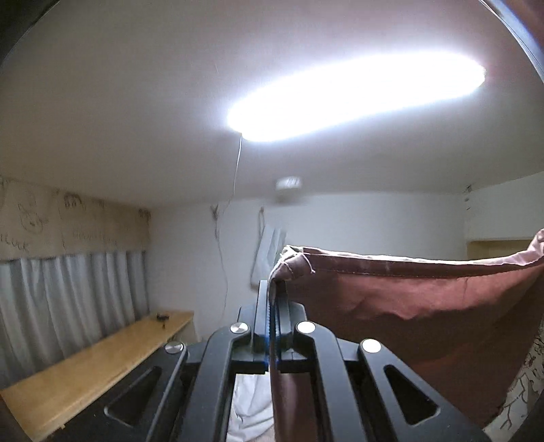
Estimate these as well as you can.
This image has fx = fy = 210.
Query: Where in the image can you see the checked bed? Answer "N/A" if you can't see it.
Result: N/A
Query: The bright ceiling lamp at (357, 95) and the spot at pixel (145, 350): which is further from the camera? Answer "N/A" if you can't see it.
Result: spot at pixel (145, 350)
